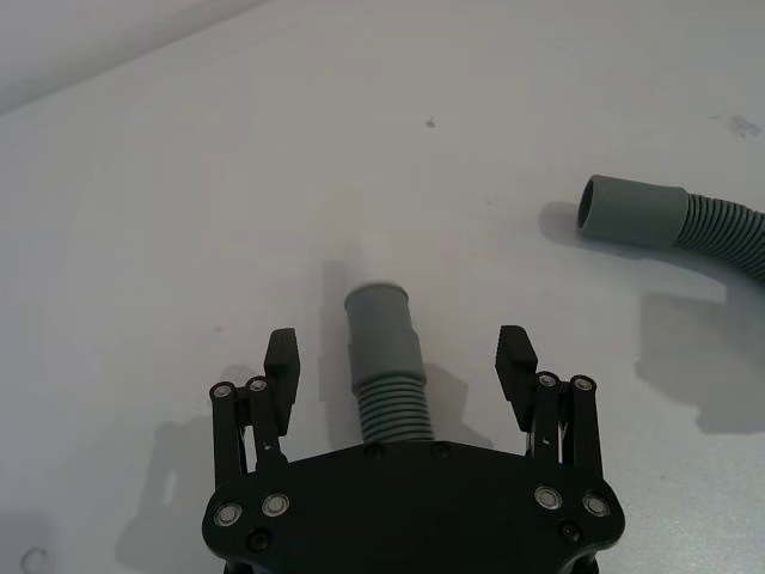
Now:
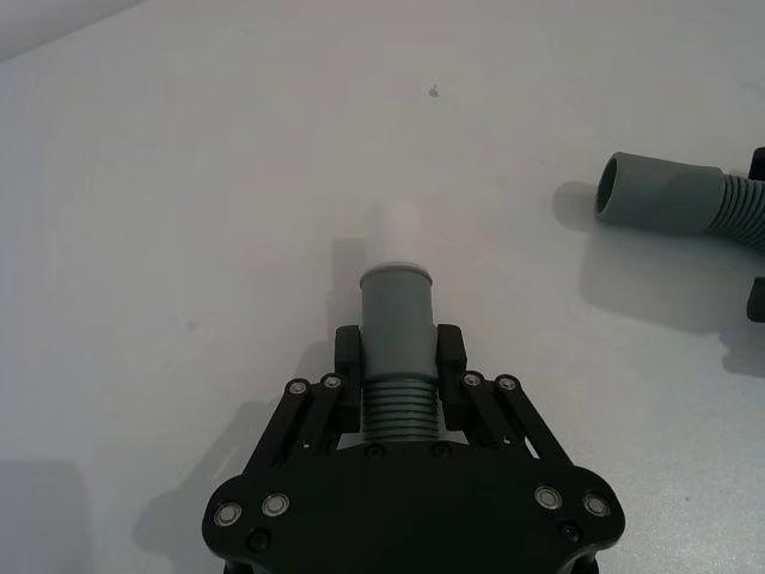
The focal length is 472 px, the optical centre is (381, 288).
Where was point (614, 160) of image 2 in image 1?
[592, 182]
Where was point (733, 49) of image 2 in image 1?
[699, 87]
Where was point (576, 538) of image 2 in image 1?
on the gripper
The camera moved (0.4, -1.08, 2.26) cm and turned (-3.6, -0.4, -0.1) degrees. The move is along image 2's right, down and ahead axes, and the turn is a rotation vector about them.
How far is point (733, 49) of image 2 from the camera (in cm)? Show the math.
In image 1: (699, 87)
Lens distortion: small
Without the rotation = (699, 87) rotated by (3.6, 0.4, 0.1) degrees = (714, 50)
Shift in x = 714 - 733 = -19 px
Pixels from centre = 714 - 381 = 333 px
Depth = (focal length * move right - pixels from centre * move ahead) / shift = (472 * 0.4 - 333 * 2.26) / (-19) = (188.8 - 752.58) / (-19) = -563.78 / (-19) = 29.7 cm
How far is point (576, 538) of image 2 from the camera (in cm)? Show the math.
In image 1: it moves with the camera, so can't triangulate
Estimated depth: about 10.1 cm
